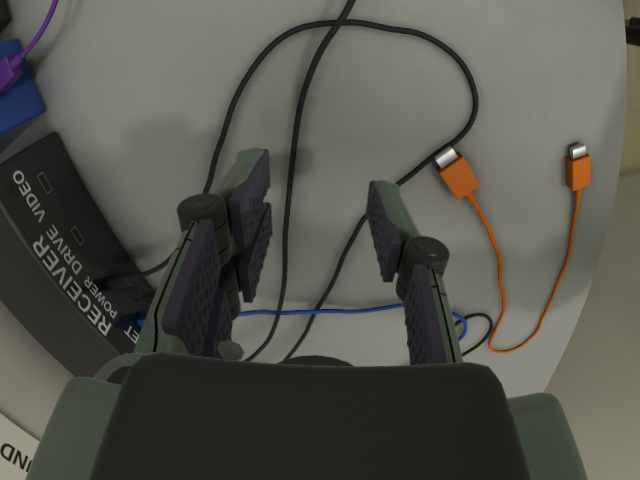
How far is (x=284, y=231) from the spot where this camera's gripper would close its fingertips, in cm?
10.2

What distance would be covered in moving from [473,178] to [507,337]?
233 mm

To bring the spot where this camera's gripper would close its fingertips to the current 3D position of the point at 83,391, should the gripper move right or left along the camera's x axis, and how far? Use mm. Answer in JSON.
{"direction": "left", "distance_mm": 36}

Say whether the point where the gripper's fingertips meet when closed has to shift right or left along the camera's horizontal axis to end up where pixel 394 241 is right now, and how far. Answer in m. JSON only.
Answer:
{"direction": "right", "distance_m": 0.025}

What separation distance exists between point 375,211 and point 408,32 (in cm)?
11.9

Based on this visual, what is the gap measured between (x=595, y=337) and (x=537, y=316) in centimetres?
50.7

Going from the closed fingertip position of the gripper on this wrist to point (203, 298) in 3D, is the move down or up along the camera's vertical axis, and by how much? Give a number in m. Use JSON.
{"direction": "down", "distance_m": 0.024}

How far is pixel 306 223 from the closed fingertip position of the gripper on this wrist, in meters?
0.114

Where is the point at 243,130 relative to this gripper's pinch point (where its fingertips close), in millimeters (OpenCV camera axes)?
(-50, -63, 72)

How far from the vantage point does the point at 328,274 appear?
27.5 centimetres

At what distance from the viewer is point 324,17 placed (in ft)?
0.528

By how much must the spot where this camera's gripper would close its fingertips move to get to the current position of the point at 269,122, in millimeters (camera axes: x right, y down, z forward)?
(-32, -66, 68)

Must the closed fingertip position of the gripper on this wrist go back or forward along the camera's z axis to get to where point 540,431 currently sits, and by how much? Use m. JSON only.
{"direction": "back", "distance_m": 0.098}

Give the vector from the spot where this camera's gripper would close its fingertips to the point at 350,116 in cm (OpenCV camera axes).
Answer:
(2.0, -6.9, 6.5)

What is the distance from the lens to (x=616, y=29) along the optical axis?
0.444ft

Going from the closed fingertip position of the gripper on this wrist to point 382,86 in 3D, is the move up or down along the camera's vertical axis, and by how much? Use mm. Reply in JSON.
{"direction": "up", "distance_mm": 86}

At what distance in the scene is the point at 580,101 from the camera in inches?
6.90

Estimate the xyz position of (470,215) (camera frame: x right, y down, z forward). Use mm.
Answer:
(119, -19, 238)

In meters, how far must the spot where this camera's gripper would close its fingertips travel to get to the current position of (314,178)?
0.097

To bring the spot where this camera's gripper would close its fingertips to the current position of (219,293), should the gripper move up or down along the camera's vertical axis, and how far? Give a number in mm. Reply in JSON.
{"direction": "down", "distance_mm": 27}
